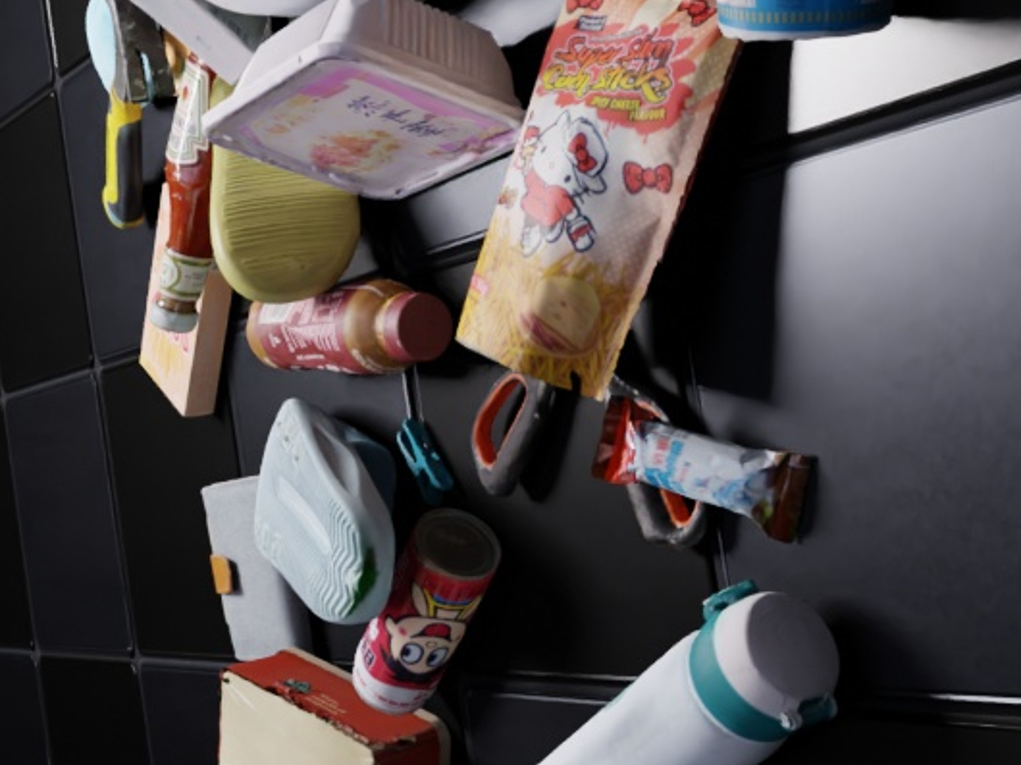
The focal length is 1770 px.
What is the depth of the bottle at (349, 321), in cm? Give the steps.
Endpoints: (249, 347), (453, 317)
Physical size ≈ 12.7 cm
Apparent size = sqrt((453 - 249)^2 + (347 - 317)^2) = 206 px
Distance from the camera = focal length * physical size / apparent size = 1770 * 12.7 / 206 = 109.1 cm
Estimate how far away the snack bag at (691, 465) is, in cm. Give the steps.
Endpoints: (597, 447), (802, 525)
Physical size ≈ 10.3 cm
Apparent size = sqrt((802 - 597)^2 + (525 - 447)^2) = 219 px
Distance from the camera = focal length * physical size / apparent size = 1770 * 10.3 / 219 = 83.2 cm
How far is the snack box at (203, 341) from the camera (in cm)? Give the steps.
Endpoints: (169, 183), (208, 416)
Physical size ≈ 17.6 cm
Apparent size = sqrt((208 - 169)^2 + (416 - 183)^2) = 236 px
Distance from the camera = focal length * physical size / apparent size = 1770 * 17.6 / 236 = 132.0 cm
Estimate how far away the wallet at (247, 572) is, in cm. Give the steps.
Endpoints: (226, 480), (275, 653)
Physical size ≈ 12.8 cm
Apparent size = sqrt((275 - 226)^2 + (653 - 480)^2) = 180 px
Distance from the camera = focal length * physical size / apparent size = 1770 * 12.8 / 180 = 125.9 cm
